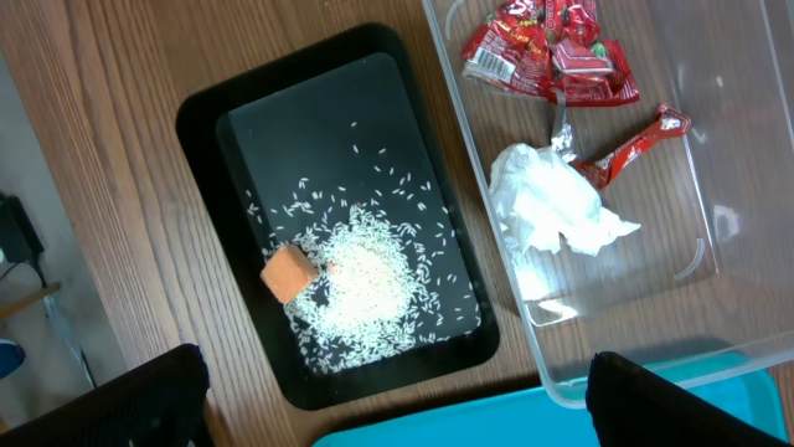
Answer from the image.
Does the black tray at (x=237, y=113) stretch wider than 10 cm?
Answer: Yes
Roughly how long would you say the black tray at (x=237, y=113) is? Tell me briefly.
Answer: Around 27.7 cm, longest side.
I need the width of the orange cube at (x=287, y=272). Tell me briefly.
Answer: Around 4.0 cm across.
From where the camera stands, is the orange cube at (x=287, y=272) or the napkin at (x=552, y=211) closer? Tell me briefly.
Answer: The napkin, I think.
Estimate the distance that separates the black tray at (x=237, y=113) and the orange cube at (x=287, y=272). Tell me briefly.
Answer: Somewhere around 14.0 cm.
